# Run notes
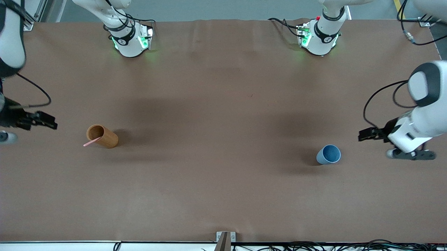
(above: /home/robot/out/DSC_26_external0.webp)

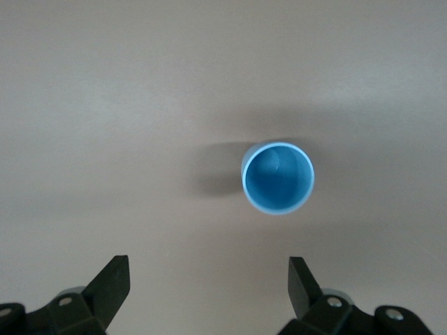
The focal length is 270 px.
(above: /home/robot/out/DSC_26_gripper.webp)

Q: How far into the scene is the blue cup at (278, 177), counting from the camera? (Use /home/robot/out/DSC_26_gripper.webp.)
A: 0.378 meters
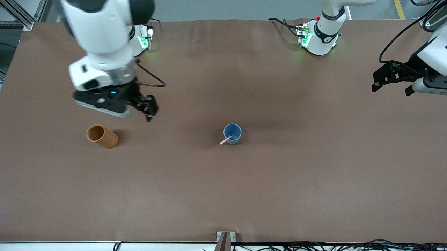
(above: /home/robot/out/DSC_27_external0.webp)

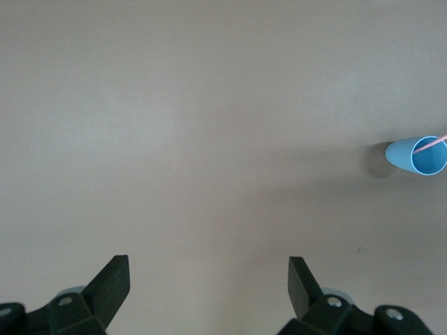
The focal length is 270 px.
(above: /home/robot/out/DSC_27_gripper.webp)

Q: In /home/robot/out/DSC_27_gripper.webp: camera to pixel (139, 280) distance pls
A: 0.651 meters
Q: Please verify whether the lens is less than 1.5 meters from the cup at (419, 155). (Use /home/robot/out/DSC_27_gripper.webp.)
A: yes
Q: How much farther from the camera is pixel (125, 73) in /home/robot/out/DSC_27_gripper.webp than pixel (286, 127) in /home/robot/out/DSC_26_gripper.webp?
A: 0.213 meters
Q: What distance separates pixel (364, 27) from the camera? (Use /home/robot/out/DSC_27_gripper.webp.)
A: 0.592 meters
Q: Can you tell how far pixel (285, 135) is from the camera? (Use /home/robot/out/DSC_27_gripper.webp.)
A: 0.618 meters
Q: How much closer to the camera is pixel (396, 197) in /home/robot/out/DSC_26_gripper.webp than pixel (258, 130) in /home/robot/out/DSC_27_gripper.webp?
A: 0.206 meters
